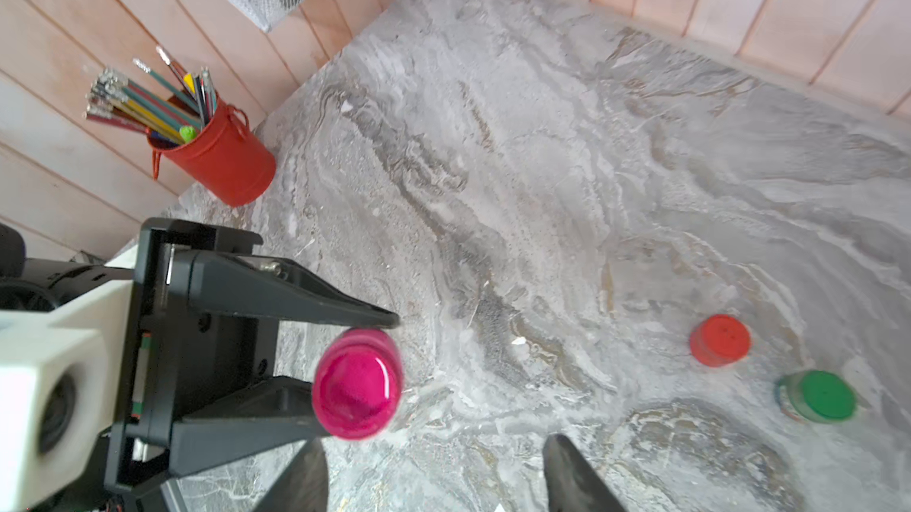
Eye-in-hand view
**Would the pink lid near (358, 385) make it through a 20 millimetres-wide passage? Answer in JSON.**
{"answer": false}

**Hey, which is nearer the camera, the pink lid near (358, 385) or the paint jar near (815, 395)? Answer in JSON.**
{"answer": "pink lid"}

